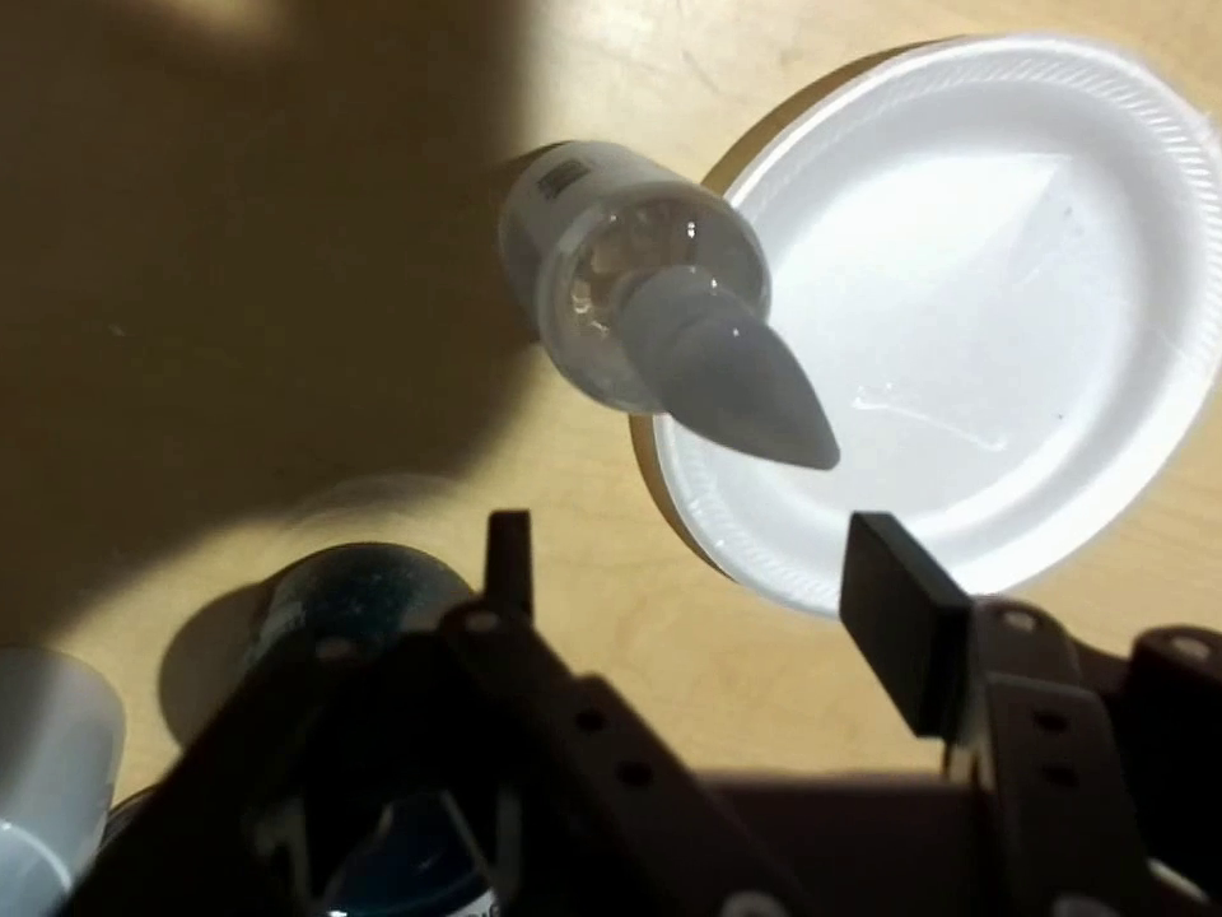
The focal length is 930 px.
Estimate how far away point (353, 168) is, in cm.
29.3
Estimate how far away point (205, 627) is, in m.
0.356
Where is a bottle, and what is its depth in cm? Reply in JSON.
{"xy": [637, 269], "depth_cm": 21.1}
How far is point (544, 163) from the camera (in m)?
0.276
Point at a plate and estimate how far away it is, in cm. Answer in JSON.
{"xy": [993, 205], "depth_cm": 32.6}
